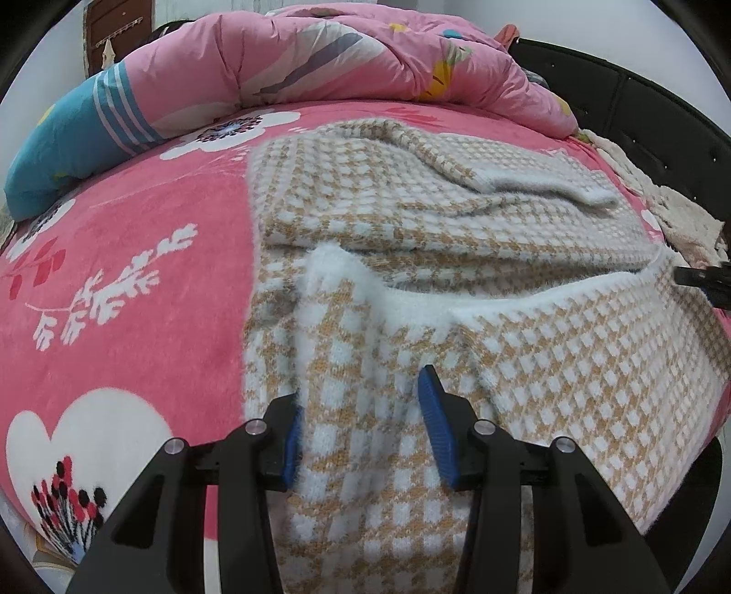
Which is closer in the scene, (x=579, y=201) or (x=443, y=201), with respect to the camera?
(x=443, y=201)

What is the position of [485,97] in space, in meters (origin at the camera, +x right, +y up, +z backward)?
(0.317, 0.558, -0.542)

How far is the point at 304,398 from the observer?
9.1 centimetres

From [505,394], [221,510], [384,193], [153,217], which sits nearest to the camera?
[221,510]

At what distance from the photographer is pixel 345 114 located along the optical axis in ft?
1.345

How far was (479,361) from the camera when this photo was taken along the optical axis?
0.113m

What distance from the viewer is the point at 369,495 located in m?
0.083

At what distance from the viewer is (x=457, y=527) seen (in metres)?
0.075

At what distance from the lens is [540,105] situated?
509mm

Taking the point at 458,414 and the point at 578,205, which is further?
the point at 578,205

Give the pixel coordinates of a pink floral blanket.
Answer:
(114, 297)

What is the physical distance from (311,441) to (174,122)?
608mm

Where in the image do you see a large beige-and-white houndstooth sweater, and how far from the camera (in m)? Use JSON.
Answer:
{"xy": [457, 220], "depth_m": 0.154}

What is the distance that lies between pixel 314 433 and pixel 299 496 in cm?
2.2

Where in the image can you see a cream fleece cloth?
[676,215]

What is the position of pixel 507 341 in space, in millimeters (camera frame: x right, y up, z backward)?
(65, -16, -117)

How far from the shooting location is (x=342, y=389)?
9.0 cm

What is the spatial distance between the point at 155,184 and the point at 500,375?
398 millimetres

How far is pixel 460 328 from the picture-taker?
122mm

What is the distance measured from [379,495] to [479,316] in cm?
8.9

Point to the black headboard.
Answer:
(640, 105)
